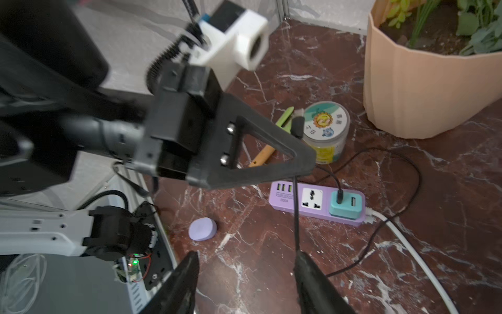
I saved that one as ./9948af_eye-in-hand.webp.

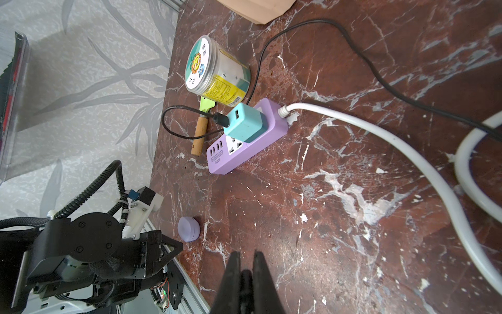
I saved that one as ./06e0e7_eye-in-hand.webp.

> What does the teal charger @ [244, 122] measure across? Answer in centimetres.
Roughly 5.2 centimeters.
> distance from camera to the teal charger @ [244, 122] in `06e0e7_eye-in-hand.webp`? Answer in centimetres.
Roughly 21.1 centimeters.
